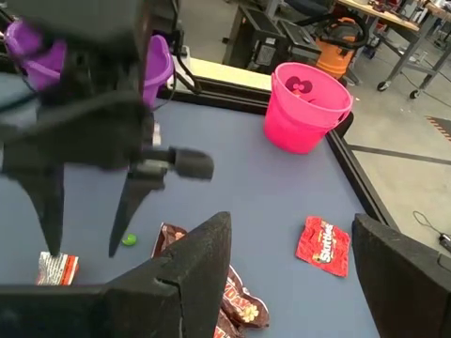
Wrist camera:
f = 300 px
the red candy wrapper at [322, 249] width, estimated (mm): 72
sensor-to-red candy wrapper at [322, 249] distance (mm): 418
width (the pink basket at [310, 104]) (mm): 122
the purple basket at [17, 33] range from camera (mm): 309
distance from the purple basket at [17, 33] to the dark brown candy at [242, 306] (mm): 364
